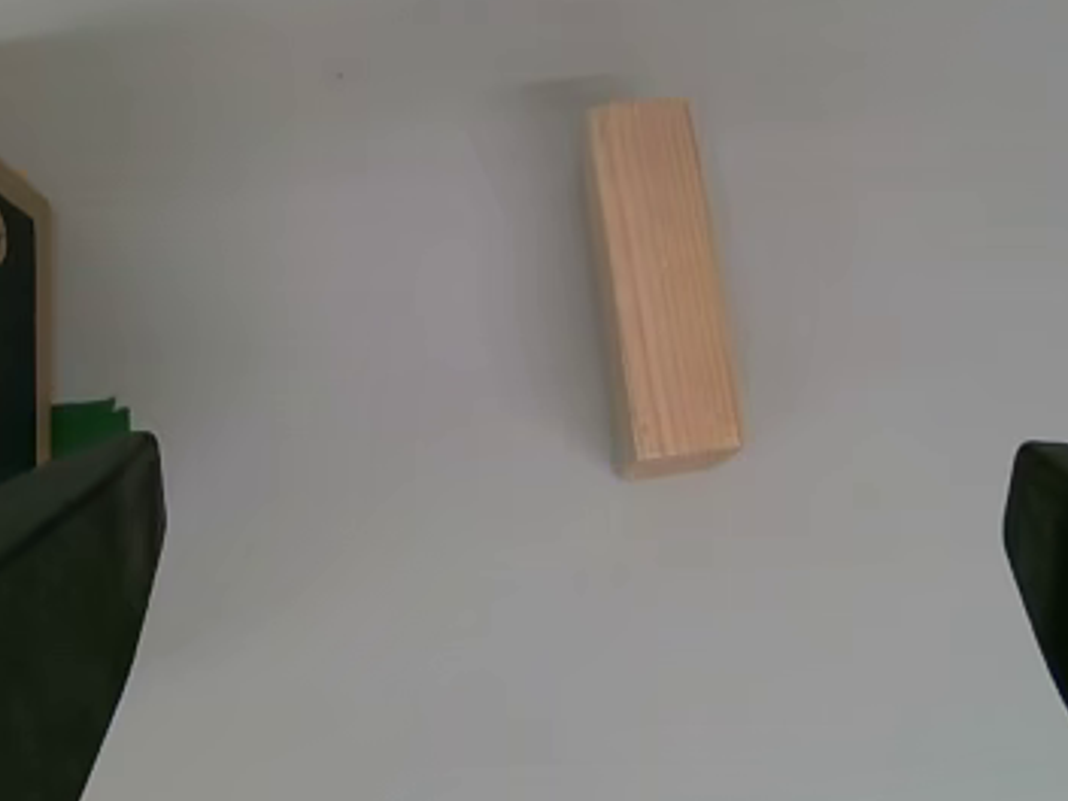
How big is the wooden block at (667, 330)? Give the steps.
Actual span ≈ 12.6 cm
Opposite edges: (641, 100), (683, 468)
Span in the image = √((683 − 641)² + (468 − 100)²) = 370 px
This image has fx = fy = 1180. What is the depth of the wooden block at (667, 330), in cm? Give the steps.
Distance from the camera = focal length × actual span ÷ span in the image = 1180 × 12.6 ÷ 370 = 40.2 cm
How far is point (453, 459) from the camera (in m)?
0.440
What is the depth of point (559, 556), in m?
0.431
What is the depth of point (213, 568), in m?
0.433
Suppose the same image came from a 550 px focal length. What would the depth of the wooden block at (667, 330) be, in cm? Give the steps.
Distance from the camera = focal length × actual span ÷ span in the image = 550 × 12.6 ÷ 370 = 18.7 cm
